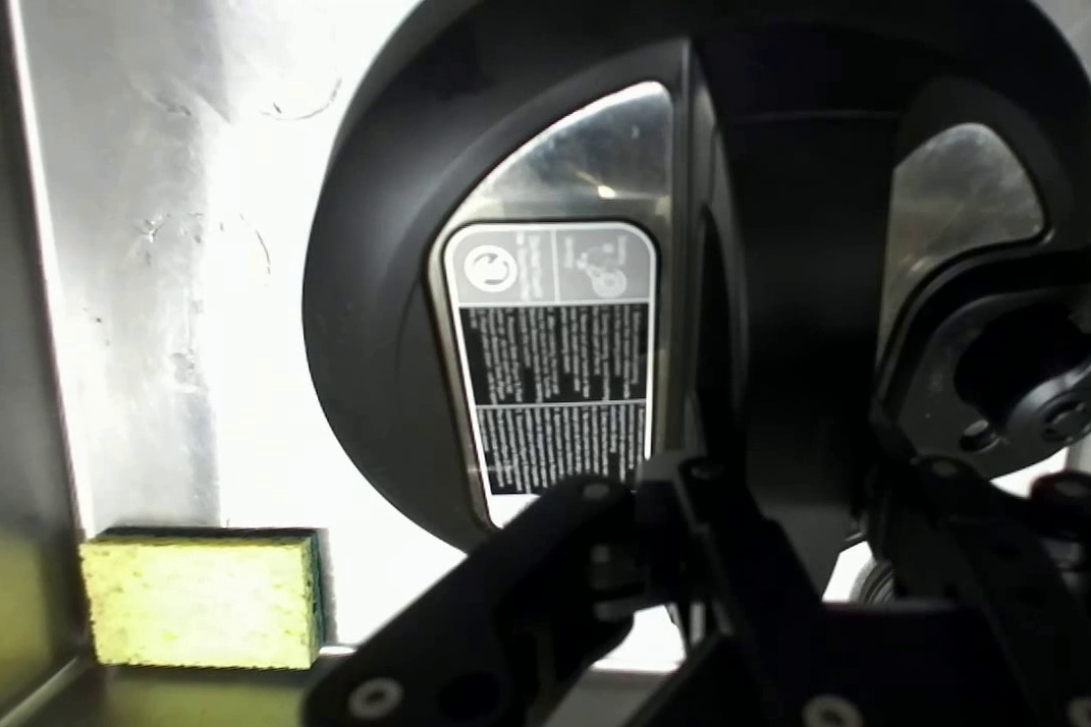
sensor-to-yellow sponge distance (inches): 15.7
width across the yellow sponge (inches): 2.9
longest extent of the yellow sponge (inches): 4.7
